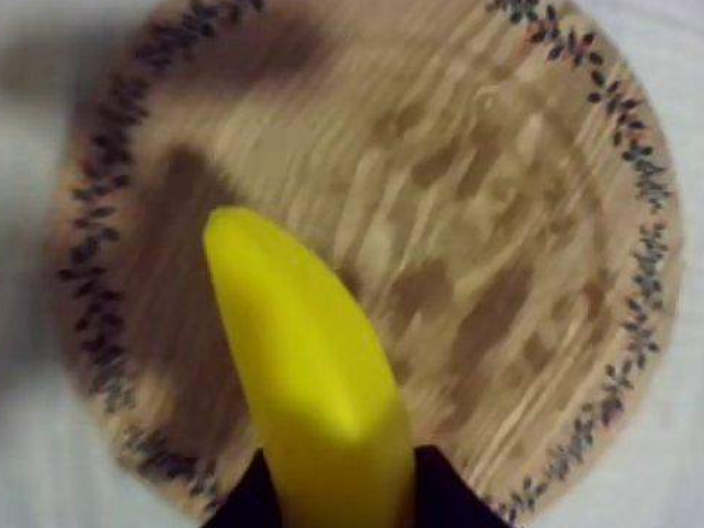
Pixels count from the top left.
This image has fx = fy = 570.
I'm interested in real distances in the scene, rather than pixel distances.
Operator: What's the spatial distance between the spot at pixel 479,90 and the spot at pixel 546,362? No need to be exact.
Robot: 6 inches.
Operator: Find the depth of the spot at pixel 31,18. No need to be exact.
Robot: 10 inches.
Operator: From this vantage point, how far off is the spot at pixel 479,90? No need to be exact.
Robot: 11 inches.
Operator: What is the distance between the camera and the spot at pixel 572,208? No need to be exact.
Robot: 11 inches.
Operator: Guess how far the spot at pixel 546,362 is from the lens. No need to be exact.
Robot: 11 inches.
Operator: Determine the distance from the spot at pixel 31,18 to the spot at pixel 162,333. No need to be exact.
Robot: 7 inches.
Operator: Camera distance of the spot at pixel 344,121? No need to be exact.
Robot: 11 inches.
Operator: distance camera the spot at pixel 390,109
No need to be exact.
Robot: 11 inches.
